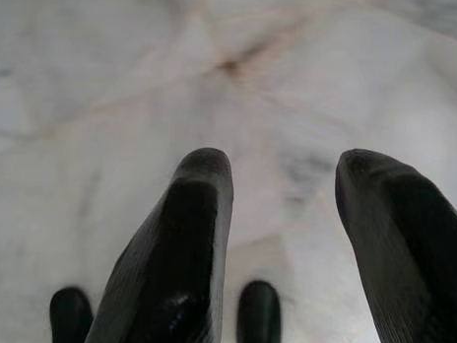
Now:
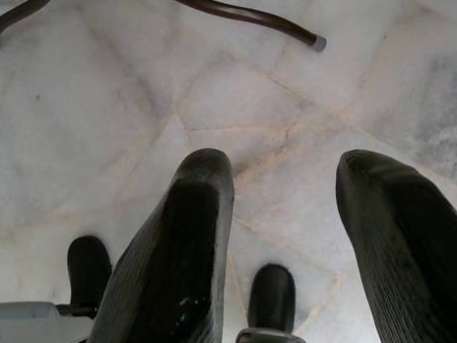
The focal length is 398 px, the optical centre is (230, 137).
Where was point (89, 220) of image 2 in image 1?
[122, 108]
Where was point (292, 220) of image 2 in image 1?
[310, 86]
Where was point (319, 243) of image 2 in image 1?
[337, 103]
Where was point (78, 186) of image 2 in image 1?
[110, 80]
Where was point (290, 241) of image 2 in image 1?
[310, 105]
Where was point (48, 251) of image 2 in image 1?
[87, 139]
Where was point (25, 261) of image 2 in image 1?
[66, 150]
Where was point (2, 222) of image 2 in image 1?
[42, 119]
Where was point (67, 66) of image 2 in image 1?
out of view
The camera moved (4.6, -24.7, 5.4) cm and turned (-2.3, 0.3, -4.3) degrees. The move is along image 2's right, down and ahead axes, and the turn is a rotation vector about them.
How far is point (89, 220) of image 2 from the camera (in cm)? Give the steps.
Same point in image 1: (122, 108)
Lens distortion: small
Without the rotation = (122, 108) rotated by (2.3, -0.3, 4.3) degrees = (122, 84)
Parallax in y = 84 − 220 = -136 px
Pixels from centre = 84 − 137 = -53 px
Depth = (focal length × move down − pixels from centre × move ahead) / parallax = (398 × (-24.7) − (-53) × 5.4) / (-136) = (-9830.6 − (-286.2)) / (-136) = -9544.4 / (-136) = 70.2 cm
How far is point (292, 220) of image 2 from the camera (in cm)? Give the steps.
Same point in image 1: (310, 86)
Lens distortion: small
Without the rotation = (310, 86) rotated by (2.3, -0.3, 4.3) degrees = (312, 76)
Parallax in y = 76 − 220 = -144 px
Pixels from centre = 76 − 137 = -61 px
Depth = (focal length × move down − pixels from centre × move ahead) / parallax = (398 × (-24.7) − (-61) × 5.4) / (-144) = (-9830.6 − (-329.4)) / (-144) = -9501.2 / (-144) = 66.0 cm
